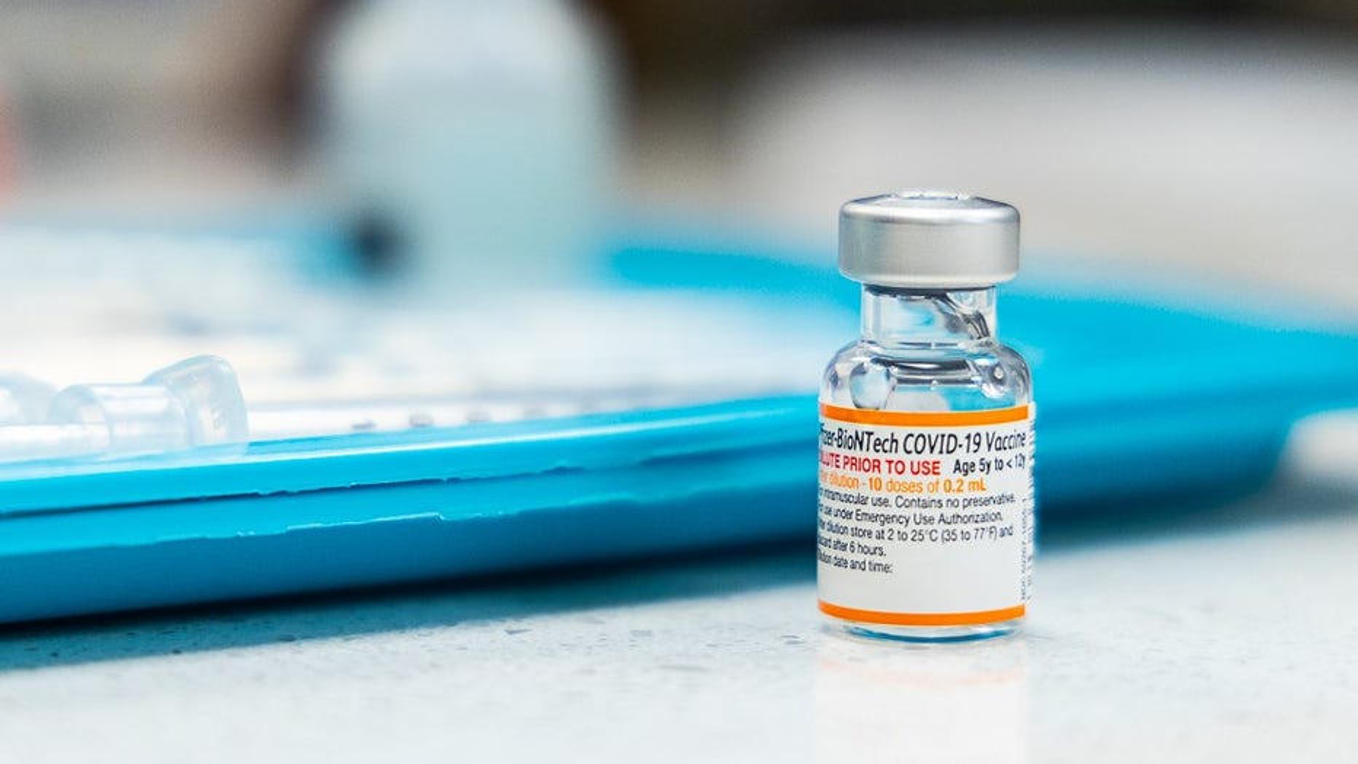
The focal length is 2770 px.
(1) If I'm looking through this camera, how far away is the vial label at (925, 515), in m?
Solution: 0.210 m from the camera.
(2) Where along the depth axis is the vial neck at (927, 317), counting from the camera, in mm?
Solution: 218 mm.
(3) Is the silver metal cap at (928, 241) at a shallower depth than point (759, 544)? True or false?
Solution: True
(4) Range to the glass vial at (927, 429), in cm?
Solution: The camera is 20.9 cm from the glass vial at (927, 429).
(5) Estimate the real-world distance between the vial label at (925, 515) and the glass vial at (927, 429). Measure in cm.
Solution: 0.7 cm or so.
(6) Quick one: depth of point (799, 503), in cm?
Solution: Close to 23.7 cm.
